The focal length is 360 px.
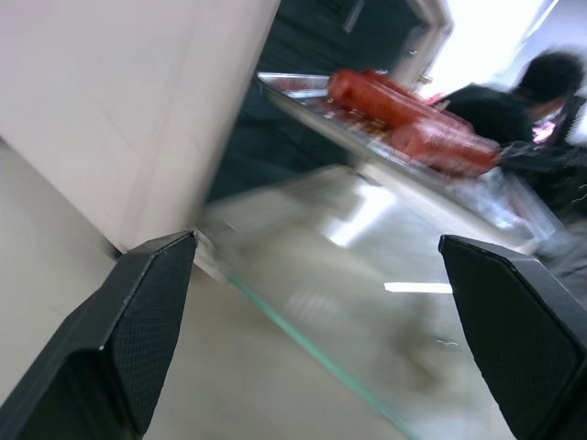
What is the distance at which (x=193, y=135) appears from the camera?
0.145 metres

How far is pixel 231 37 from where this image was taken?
127mm

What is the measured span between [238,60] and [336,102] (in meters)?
0.147

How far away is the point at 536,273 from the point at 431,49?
39.3 centimetres

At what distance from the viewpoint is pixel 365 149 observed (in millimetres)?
204

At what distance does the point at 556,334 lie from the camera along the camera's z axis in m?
0.061

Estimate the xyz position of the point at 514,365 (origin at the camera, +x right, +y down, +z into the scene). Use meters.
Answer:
(0.043, 0.028, 0.069)

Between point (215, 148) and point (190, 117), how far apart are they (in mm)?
15

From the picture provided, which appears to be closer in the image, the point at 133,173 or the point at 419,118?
the point at 133,173

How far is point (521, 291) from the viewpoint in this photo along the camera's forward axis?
0.069 m

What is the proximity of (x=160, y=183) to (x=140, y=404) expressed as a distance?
0.363 ft

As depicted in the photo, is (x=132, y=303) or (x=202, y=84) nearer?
(x=132, y=303)

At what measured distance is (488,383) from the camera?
0.077 meters

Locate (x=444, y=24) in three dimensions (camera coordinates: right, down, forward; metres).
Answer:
(0.161, -0.209, 0.378)

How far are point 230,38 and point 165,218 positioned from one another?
0.082 m

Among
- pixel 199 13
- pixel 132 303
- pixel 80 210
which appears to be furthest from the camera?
pixel 80 210

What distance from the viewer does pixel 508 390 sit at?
71 millimetres

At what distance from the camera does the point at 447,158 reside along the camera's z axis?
239 millimetres

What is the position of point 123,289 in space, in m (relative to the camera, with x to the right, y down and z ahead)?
(-0.031, 0.013, 0.067)

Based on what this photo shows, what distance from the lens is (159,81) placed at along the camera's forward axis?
5.72 inches

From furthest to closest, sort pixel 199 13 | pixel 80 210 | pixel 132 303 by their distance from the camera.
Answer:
1. pixel 80 210
2. pixel 199 13
3. pixel 132 303

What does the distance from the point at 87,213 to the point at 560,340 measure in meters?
0.198

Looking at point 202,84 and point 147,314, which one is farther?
point 202,84
